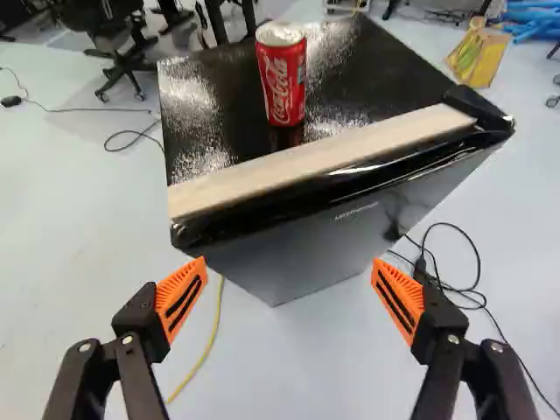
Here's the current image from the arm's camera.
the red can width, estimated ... 5.7 cm
